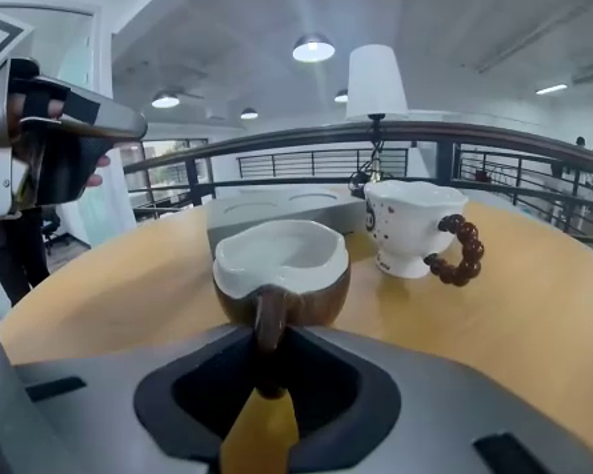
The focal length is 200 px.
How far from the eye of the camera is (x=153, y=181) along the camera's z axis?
4.48 meters

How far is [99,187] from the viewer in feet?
3.62

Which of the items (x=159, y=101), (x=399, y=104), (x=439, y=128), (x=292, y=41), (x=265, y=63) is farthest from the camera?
(x=265, y=63)

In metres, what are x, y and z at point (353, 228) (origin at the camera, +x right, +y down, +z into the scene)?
(0.089, -0.013, 0.309)

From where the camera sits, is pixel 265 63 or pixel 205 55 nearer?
pixel 205 55

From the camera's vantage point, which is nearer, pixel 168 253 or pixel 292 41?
pixel 168 253

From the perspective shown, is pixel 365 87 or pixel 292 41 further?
pixel 292 41

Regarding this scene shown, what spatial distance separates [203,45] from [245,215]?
4.50 meters

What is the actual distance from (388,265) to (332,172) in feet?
20.13

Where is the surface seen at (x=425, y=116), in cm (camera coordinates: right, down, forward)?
(367.2, -326.6, 465.1)

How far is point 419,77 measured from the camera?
383.3cm

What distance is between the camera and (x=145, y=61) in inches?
89.82

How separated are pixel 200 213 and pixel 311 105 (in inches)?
233.10

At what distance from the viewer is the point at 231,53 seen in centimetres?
306.4

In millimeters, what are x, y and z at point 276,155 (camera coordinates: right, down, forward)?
(-623, -2688, 6271)

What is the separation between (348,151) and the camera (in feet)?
17.72

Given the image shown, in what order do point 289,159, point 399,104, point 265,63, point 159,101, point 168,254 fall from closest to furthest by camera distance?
point 168,254
point 399,104
point 159,101
point 265,63
point 289,159

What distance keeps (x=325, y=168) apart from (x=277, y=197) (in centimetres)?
605.3

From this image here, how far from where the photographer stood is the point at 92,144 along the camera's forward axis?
115 mm

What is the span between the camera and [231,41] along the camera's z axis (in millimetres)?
2719

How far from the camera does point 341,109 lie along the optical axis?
495.0 cm

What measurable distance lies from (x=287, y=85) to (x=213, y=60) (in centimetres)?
218.8

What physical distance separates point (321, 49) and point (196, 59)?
291.5cm
